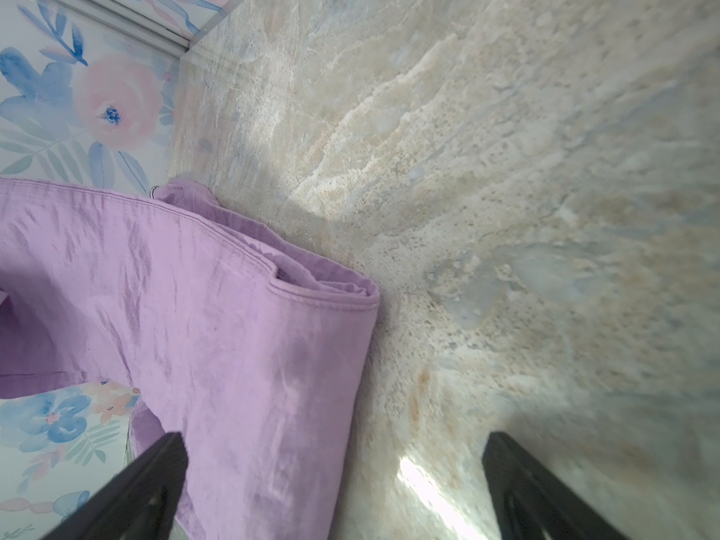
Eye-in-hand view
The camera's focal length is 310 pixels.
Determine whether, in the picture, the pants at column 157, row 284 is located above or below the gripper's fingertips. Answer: above
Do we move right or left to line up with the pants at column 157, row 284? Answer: left
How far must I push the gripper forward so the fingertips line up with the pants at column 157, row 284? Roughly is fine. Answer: 6 inches
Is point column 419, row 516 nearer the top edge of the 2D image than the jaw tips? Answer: no
